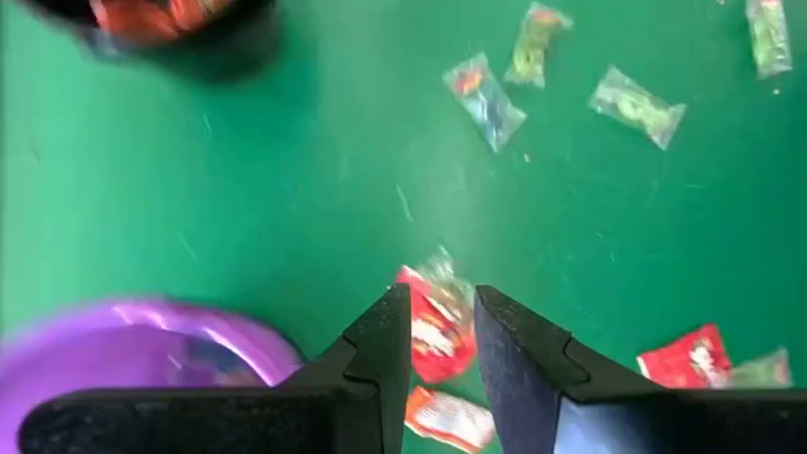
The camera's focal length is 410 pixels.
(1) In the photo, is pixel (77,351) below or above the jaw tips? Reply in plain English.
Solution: Pixel (77,351) appears below the jaw tips in the photo.
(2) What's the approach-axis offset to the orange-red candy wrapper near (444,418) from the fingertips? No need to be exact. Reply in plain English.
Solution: Close to 150mm.
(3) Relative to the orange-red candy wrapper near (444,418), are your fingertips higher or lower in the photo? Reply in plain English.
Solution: In the photo, the fingertips appear higher than the orange-red candy wrapper near (444,418).
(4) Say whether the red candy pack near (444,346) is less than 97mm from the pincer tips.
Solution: No
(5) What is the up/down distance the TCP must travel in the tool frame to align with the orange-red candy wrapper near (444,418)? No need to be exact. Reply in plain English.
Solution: 188mm down.
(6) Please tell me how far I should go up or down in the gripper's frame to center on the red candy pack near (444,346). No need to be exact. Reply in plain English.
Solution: Move the gripper 135mm down.
